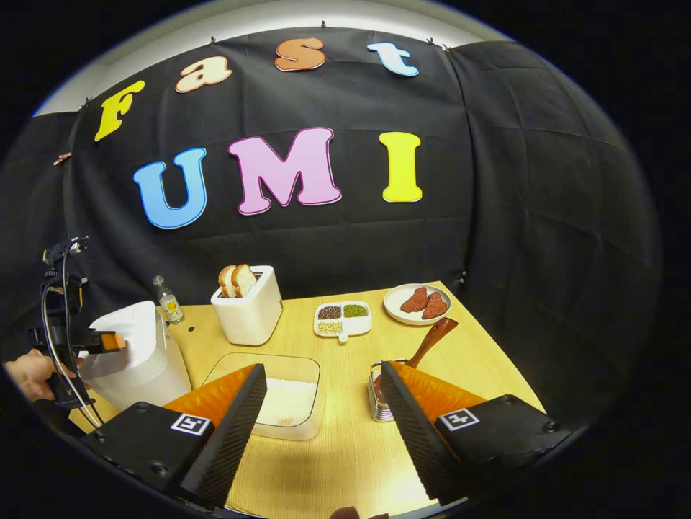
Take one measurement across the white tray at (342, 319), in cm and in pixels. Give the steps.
Physical span ≈ 16.2 cm
Opposite edges: (313, 324), (372, 319)
Span in the image = √((372 − 313)² + (324 − 319)²) = 59 px
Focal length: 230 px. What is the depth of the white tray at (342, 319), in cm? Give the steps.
Depth = focal length × physical span / span in the image = 230 × 16.2 / 59 = 63.2 cm
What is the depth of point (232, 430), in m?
0.067
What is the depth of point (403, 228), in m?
0.824
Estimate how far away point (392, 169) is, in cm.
73.8
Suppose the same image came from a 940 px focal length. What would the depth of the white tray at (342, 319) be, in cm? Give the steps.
Depth = focal length × physical span / span in the image = 940 × 16.2 / 59 = 258.1 cm
